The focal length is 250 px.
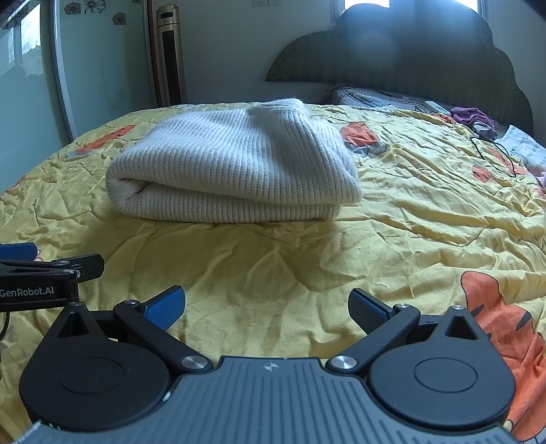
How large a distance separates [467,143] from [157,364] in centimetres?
72.6

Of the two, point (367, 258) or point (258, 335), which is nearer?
point (258, 335)

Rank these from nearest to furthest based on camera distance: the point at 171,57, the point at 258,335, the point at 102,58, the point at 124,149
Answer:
the point at 258,335, the point at 124,149, the point at 102,58, the point at 171,57

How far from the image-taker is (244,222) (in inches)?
9.30

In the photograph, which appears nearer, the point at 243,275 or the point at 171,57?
the point at 243,275

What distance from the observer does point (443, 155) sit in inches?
15.04

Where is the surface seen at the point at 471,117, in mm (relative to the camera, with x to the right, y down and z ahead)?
(900, -491, 777)

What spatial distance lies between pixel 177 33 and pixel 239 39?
1.209ft

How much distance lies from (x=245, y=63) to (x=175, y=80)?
1.379ft

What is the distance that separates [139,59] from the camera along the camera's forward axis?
114.8cm

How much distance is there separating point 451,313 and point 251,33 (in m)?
1.594

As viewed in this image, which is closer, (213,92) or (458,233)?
(458,233)

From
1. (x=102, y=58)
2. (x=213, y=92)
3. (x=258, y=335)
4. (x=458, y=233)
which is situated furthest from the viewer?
(x=213, y=92)

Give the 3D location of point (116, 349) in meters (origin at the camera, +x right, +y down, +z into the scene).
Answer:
(-0.042, 0.033, 0.055)

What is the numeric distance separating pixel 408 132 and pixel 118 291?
61.1cm

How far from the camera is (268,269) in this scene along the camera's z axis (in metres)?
0.196

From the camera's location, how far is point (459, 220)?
232mm

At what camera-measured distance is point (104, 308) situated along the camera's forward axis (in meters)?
0.159

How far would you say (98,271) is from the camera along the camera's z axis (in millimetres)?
161

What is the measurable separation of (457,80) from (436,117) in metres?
1.008

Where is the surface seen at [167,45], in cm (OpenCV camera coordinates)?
(-55.2, -99.8, 104.6)

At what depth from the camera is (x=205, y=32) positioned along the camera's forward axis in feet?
3.800

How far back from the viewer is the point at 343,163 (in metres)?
0.212
